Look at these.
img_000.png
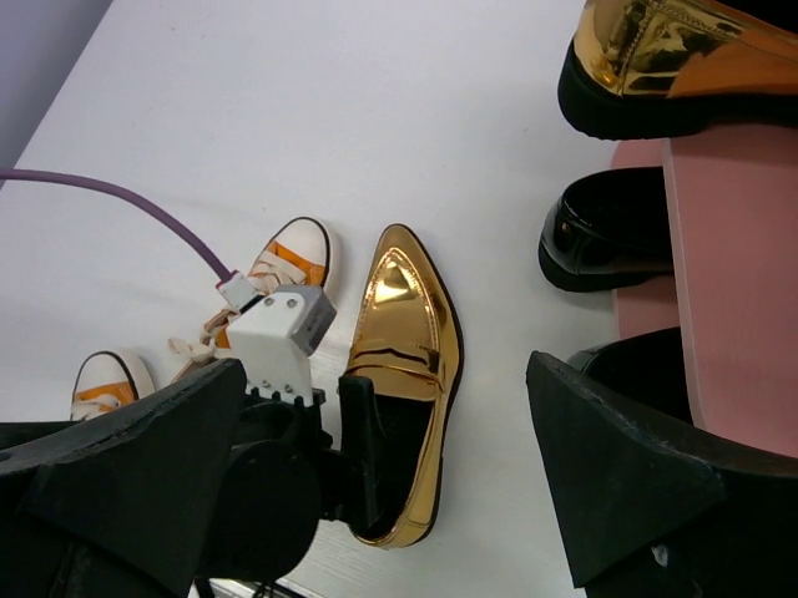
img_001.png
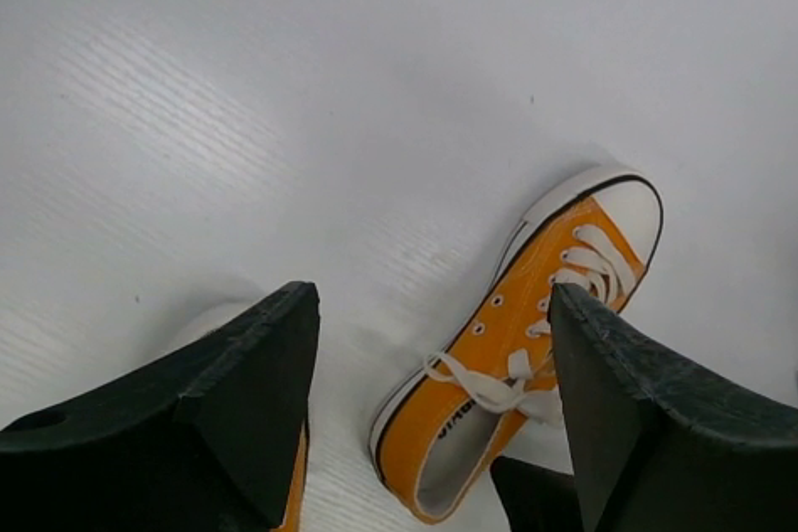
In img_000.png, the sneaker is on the left.
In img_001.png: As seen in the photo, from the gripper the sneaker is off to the right.
